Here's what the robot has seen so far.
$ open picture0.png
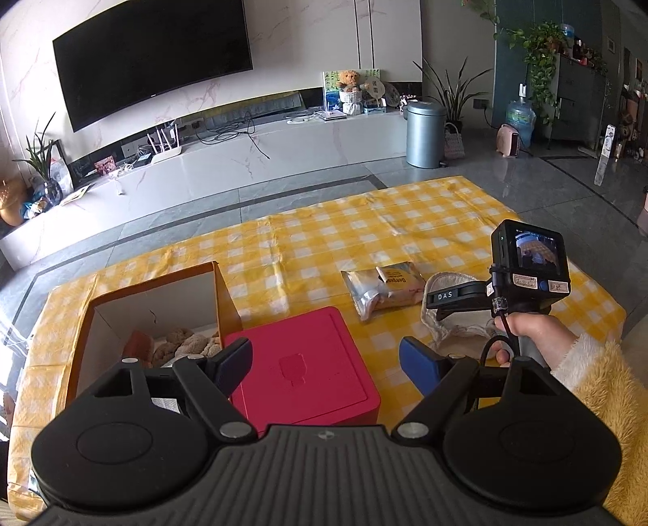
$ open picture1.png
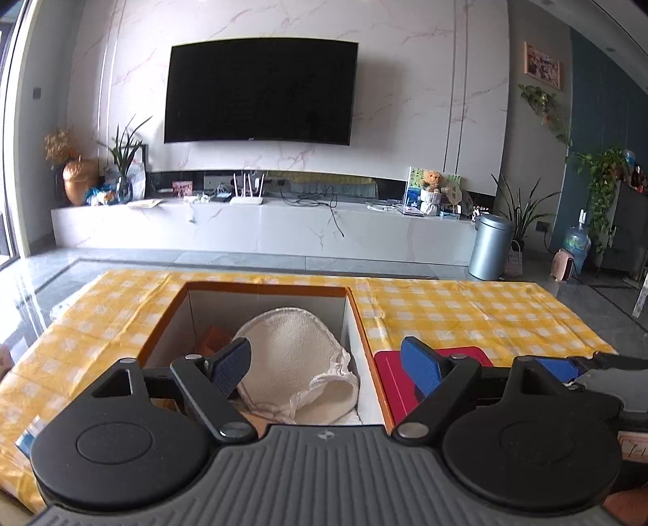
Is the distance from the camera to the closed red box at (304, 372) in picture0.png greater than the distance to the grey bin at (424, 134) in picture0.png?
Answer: No.
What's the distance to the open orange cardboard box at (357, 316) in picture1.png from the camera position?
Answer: 322 millimeters.
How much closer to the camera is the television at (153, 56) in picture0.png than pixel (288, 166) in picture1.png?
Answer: 701 millimeters.
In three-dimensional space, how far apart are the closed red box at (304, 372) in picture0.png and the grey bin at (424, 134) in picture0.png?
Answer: 1739 millimeters.
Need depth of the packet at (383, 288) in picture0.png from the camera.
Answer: 422 millimeters.
